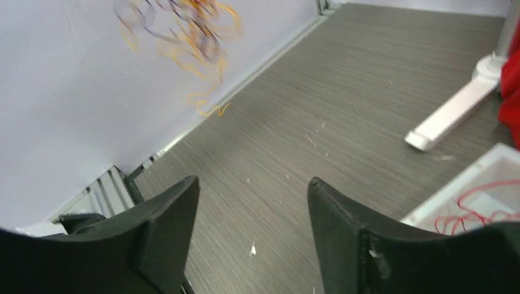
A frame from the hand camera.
**Question:** What is the Euclidean distance from the gripper fingertips to the white bin located at 490,177 in metres?
**Answer:** 0.267 metres

